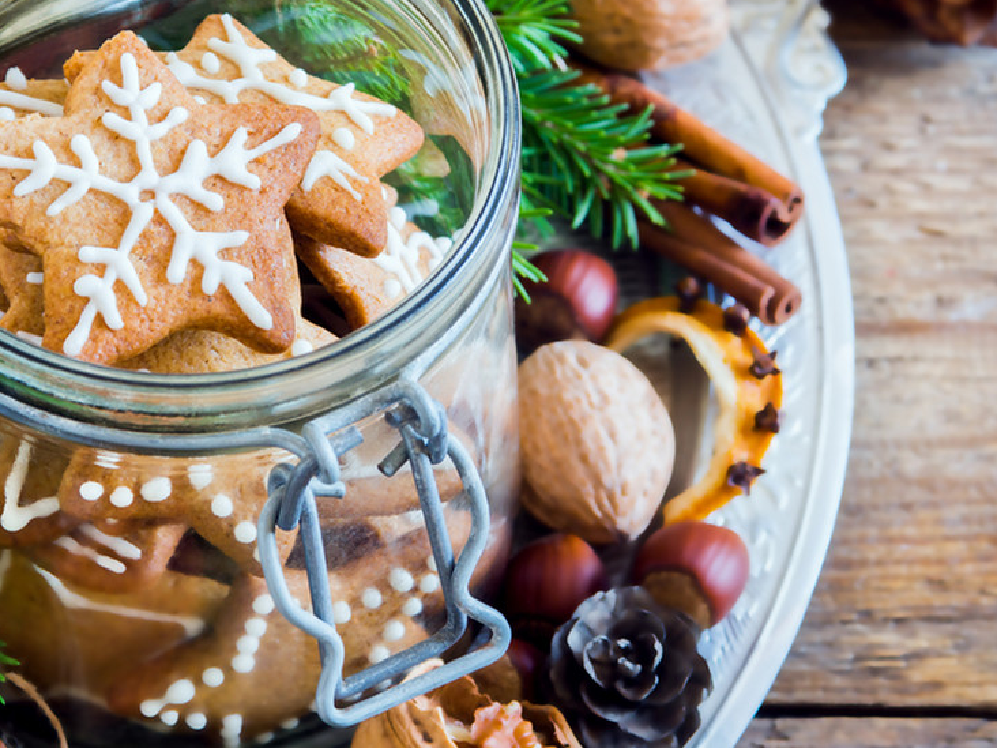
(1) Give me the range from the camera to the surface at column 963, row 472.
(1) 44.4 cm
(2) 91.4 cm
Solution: (1) 44.4 cm
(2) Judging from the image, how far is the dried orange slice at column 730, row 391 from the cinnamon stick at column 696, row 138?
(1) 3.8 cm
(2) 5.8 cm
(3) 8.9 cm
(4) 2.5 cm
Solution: (2) 5.8 cm
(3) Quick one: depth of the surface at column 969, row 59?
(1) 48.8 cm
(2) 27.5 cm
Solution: (1) 48.8 cm
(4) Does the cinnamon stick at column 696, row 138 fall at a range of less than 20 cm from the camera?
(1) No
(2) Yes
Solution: (1) No
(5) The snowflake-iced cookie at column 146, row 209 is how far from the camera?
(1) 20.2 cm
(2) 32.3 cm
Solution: (2) 32.3 cm
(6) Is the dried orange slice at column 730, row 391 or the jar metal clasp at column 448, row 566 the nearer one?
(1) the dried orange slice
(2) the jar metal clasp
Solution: (2) the jar metal clasp
